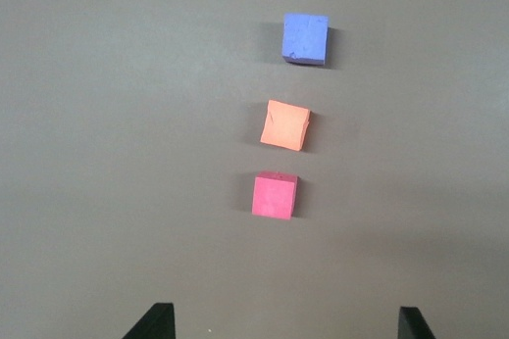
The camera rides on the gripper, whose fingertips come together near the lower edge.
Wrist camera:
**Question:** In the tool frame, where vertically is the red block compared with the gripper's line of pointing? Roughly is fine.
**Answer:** Up 2cm.

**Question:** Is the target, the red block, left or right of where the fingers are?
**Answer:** Left.

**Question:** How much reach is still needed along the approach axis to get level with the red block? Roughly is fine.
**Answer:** Around 41cm.

